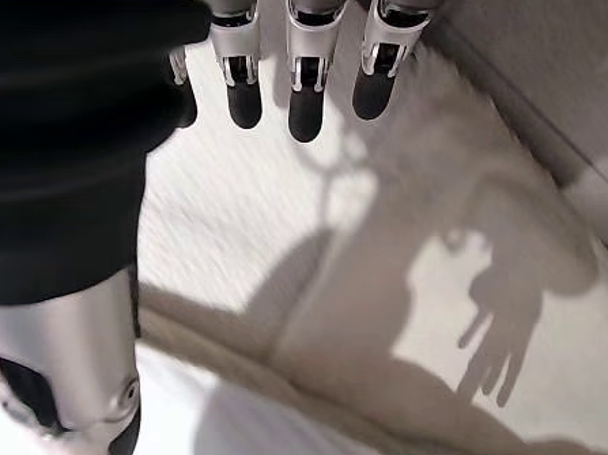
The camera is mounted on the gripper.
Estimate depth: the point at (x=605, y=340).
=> About 14.7 in.
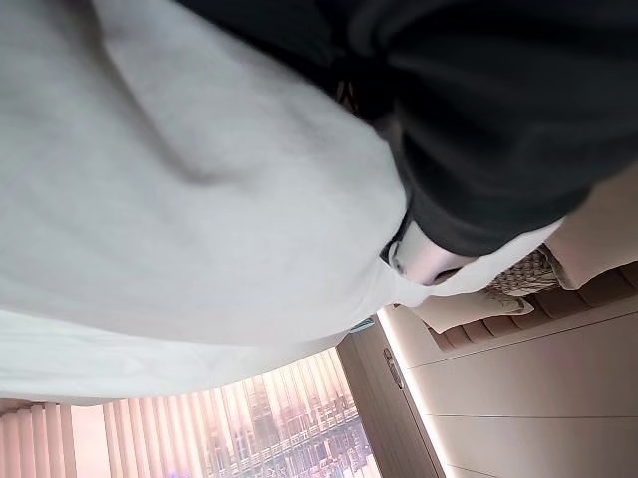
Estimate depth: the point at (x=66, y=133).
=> About 3.9 in.
